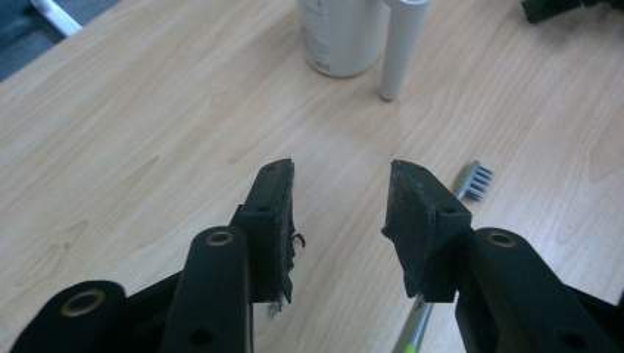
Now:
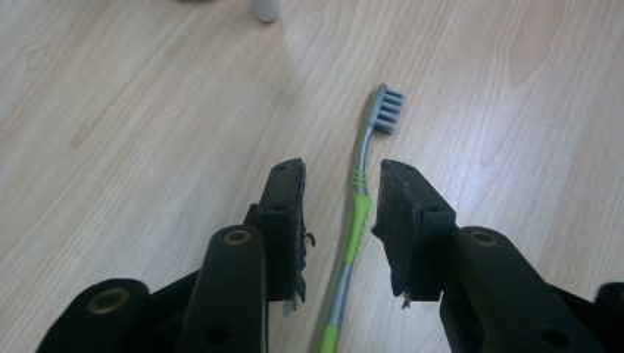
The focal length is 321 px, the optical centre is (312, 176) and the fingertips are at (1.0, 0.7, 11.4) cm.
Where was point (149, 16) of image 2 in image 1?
[300, 82]
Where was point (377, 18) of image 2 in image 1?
[475, 110]
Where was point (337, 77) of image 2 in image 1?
[438, 149]
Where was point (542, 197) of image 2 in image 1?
[615, 283]
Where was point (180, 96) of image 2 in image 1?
[313, 142]
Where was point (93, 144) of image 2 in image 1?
[244, 165]
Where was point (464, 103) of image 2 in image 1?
[545, 188]
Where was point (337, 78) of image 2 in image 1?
[438, 150]
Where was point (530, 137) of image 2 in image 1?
[606, 228]
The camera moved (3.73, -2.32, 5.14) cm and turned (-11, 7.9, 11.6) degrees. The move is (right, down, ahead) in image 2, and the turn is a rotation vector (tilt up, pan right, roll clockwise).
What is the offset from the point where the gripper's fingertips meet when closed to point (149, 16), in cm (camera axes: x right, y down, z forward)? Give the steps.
Same point in image 1: (300, 82)
Lens distortion: small
Corrected for the turn = (300, 82) rotated by (11, -7.9, -11.6) degrees = (225, 17)
Parallax in x = 225 - 149 = 76 px
Pixels from centre = 225 - 312 = -87 px
Depth = (focal length · move right - pixels from centre · move ahead) / parallax = (321 · 3.73 - (-87) · 5.14) / 76 = (1197.33 - (-447.18)) / 76 = 1644.51 / 76 = 21.6 cm
Right of the camera ≈ -11.0 cm
Down from the camera ≈ -10.9 cm
From the fingertips = (right, down, depth) - fingertips = (-11.0, -10.9, 21.6) - (1.0, 0.7, 11.4) = (-12.0, -11.6, 10.2) cm
Between the fingers? no
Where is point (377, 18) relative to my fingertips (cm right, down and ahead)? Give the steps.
Same point in image 1: (475, 110)
Lens distortion: small
Corrected for the turn = (475, 110) rotated by (11, -7.9, -11.6) degrees = (409, 20)
Parallax in x = 409 - 377 = 32 px
Pixels from centre = 409 - 312 = 97 px
Depth = (focal length · move right - pixels from centre · move ahead) / parallax = (321 · 3.73 - 97 · 5.14) / 32 = (1197.33 - 498.58) / 32 = 698.75 / 32 = 21.8 cm
Right of the camera = (x - centre x) · depth / focal length = (377 - 312) · 21.8 / 321 = 4.4 cm
Down from the camera = (y - centre y) · depth / focal length = (18 - 176) · 21.8 / 321 = -10.7 cm
From the fingertips = (right, down, depth) - fingertips = (4.4, -10.7, 21.8) - (1.0, 0.7, 11.4) = (3.4, -11.4, 10.4) cm
Between the fingers? no
